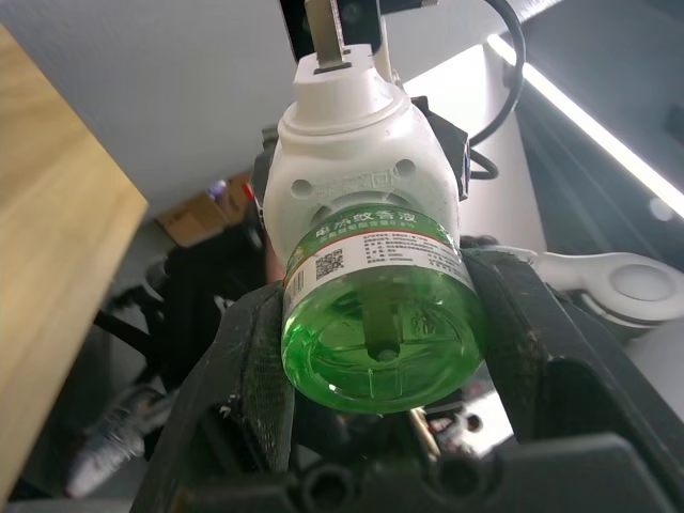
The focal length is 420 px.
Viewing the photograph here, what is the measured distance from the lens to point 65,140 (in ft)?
1.51

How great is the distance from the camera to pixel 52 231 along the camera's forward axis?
14.86 inches

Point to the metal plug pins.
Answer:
[328,29]

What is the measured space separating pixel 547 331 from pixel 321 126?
2.70 inches

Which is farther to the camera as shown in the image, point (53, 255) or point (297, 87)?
point (53, 255)

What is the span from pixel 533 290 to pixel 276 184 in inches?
2.57

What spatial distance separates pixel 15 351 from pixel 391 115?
321 mm

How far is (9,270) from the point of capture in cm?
31.6

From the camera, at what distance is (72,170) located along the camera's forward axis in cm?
44.7

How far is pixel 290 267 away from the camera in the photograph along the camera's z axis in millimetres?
98

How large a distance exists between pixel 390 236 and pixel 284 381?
3.8 cm

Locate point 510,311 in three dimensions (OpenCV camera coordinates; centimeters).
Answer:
(2.9, 1.0, 7.2)

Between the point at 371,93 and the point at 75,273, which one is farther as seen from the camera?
the point at 75,273

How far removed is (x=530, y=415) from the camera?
0.07m

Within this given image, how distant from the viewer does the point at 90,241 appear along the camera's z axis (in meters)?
0.42

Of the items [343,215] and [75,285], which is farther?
[75,285]

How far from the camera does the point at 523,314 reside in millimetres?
69

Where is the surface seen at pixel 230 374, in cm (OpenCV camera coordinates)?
(-1.8, 1.9, 6.7)
